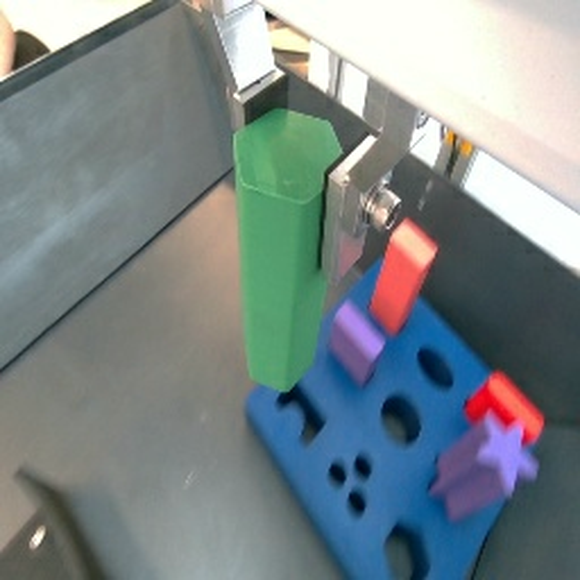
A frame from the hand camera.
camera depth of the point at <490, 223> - 37 cm
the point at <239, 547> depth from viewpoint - 37 cm
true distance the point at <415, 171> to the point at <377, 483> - 26 cm
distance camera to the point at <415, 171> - 41 cm
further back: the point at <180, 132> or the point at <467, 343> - The point at <180, 132>
